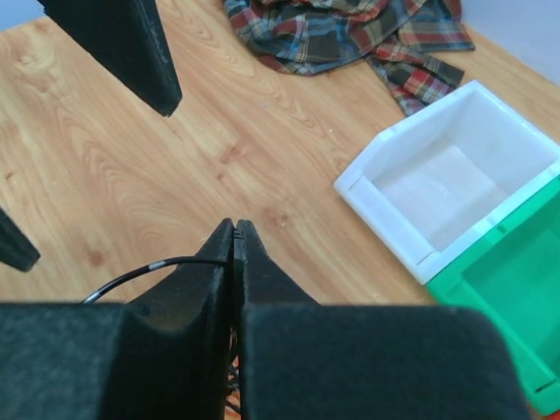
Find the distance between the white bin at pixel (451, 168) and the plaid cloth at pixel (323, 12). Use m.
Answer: 0.26 metres
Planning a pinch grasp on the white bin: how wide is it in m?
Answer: 0.12 metres
